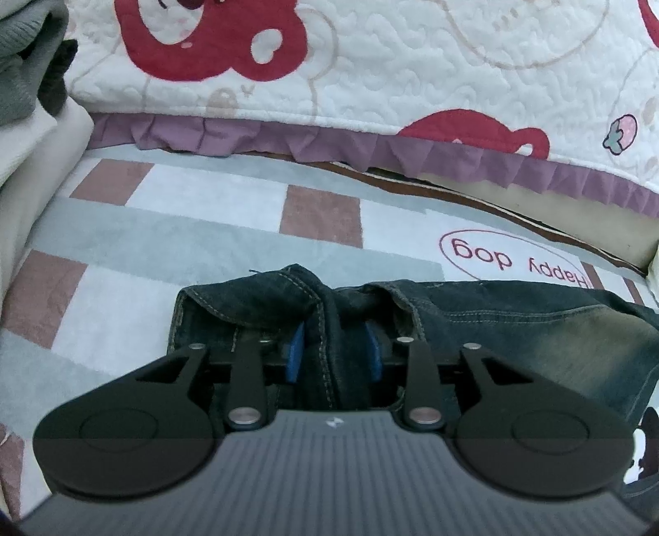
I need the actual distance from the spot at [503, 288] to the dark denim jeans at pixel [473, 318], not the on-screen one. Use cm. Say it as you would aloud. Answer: six centimetres
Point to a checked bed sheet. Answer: [173, 255]
